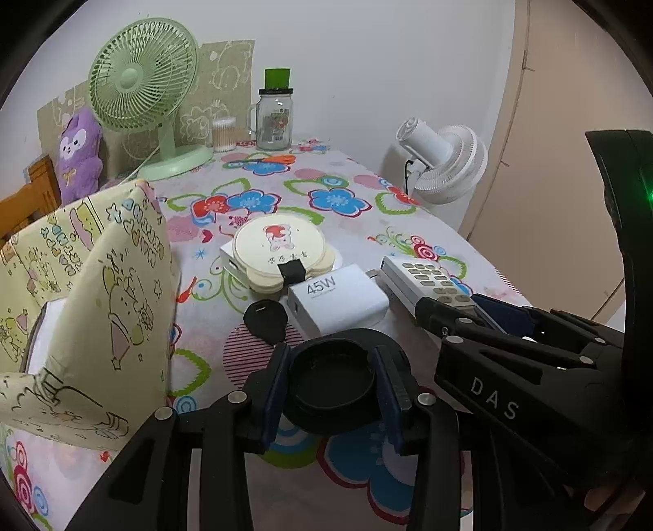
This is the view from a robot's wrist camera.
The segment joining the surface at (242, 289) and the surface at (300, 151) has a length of 396 mm.
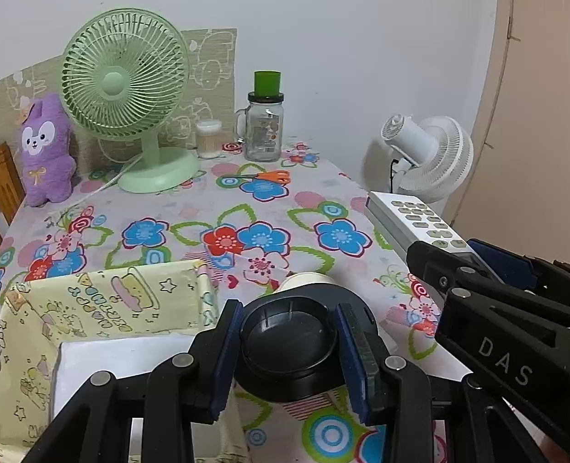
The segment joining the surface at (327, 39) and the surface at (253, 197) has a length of 475 mm.
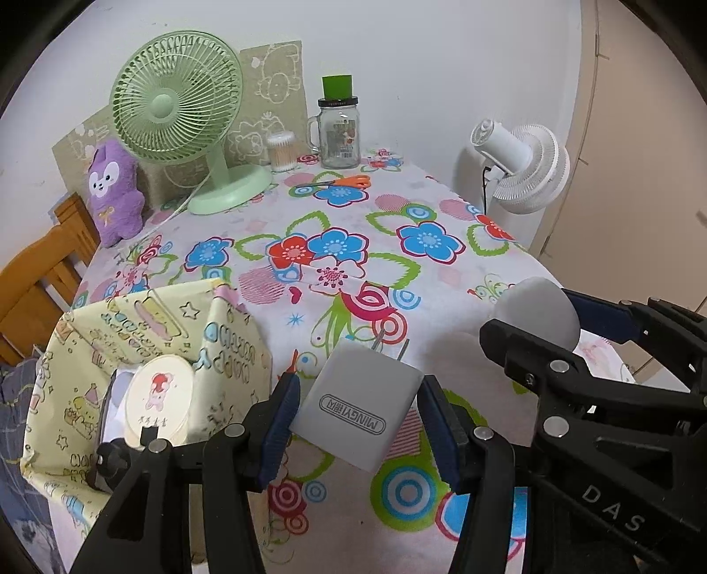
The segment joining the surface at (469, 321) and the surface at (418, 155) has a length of 602 mm.
